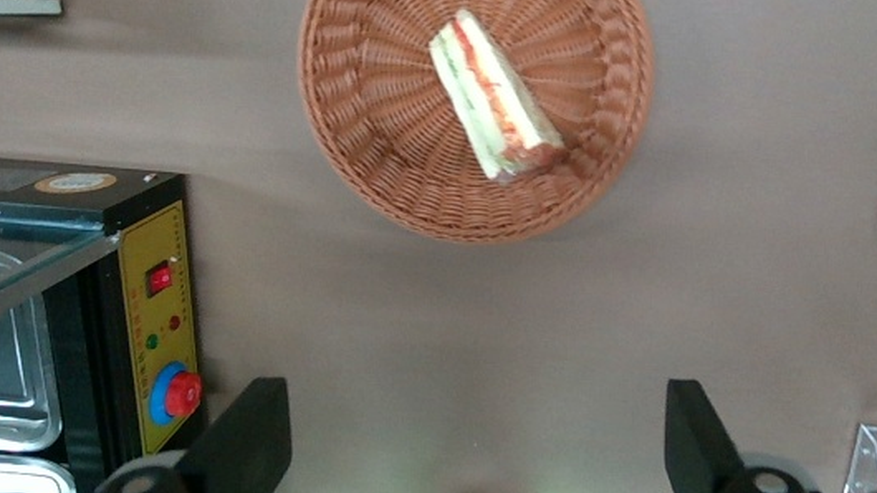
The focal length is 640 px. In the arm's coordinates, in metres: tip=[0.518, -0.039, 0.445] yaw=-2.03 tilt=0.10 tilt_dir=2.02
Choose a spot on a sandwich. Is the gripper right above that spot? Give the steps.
Sandwich: pixel (513, 138)
Going straight down, the gripper lands at: (538, 148)
Error right in the picture ≈ -0.018 m
Error up in the picture ≈ 0.008 m
Picture right, in the arm's axes = (cos(yaw), sin(yaw)) = (cos(-2.03), sin(-2.03)) = (-0.443, -0.896)
Picture up, in the arm's axes = (-sin(yaw), cos(yaw)) = (0.896, -0.443)
Move = error right · picture right + error up · picture up = -0.018 · (-0.443, -0.896) + 0.008 · (0.896, -0.443) = (0.015, 0.013) m
Target = tip + move = (0.518, -0.039) + (0.015, 0.013) = (0.533, -0.026) m
Length of the move = √(0.015² + 0.013²) = 0.01985 m
Lined up (within 0.02 m)? 0.01985 < 0.02, so yes
